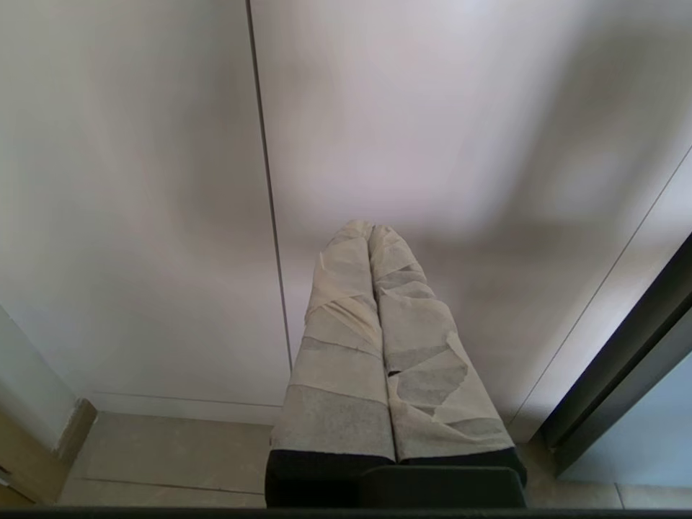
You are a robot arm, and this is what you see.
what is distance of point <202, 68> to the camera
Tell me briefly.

46 centimeters.

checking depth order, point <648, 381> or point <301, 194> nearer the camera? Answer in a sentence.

The closer one is point <301, 194>.

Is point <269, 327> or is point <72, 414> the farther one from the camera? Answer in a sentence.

Point <72, 414> is farther.

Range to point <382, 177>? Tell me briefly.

56 centimeters.

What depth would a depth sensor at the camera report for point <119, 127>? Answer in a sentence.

I'd estimate 51 centimeters.

